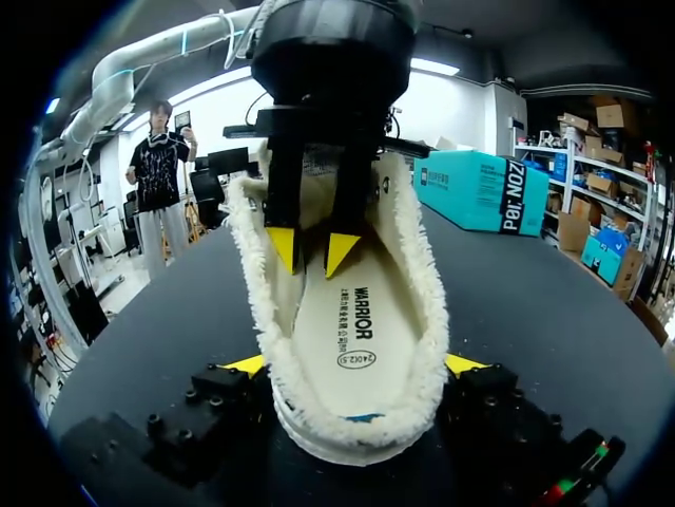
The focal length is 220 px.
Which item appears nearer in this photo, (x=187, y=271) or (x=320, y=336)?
(x=320, y=336)

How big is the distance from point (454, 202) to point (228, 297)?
40.2 cm

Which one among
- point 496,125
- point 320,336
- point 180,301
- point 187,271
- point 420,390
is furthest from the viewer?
point 496,125

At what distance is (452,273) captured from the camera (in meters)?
0.220

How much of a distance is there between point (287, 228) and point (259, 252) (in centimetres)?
4.6

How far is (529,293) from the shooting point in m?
0.180

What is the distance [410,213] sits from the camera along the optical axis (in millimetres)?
106

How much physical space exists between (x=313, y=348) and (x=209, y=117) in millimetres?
3655

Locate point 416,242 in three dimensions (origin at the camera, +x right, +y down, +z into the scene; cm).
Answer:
(3.0, -1.3, 10.0)

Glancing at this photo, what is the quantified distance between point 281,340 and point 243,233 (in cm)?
6.1

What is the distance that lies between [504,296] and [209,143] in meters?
3.576

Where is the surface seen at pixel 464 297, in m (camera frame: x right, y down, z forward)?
(0.100, 0.024, 0.180)

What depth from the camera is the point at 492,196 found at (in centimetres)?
33.0

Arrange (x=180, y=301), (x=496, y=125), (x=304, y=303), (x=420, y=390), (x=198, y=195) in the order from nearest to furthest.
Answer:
(x=420, y=390)
(x=304, y=303)
(x=180, y=301)
(x=198, y=195)
(x=496, y=125)

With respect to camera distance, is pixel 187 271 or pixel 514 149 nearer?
pixel 187 271

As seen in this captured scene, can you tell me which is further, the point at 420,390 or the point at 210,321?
the point at 210,321

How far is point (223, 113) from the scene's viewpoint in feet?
7.080

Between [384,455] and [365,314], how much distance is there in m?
0.079

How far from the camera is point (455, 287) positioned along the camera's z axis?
0.193 m

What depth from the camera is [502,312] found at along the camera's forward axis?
0.157m

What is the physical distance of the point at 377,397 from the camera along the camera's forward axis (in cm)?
7.7

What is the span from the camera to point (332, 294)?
0.142m

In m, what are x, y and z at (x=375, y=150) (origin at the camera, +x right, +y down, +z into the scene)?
(0.014, -0.073, 0.121)
